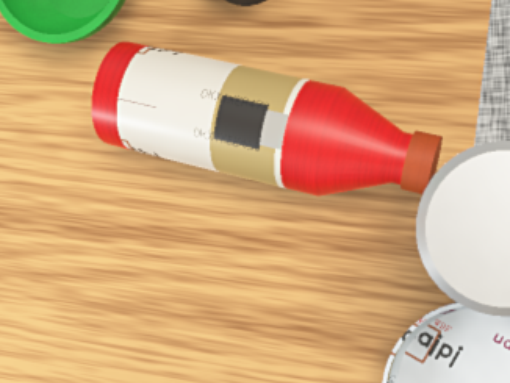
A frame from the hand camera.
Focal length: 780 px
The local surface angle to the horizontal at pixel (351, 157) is 28 degrees.
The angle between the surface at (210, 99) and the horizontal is 14 degrees.
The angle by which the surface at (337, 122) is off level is 31 degrees.
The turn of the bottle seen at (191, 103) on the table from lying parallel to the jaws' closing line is 15 degrees.
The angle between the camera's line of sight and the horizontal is 72 degrees.
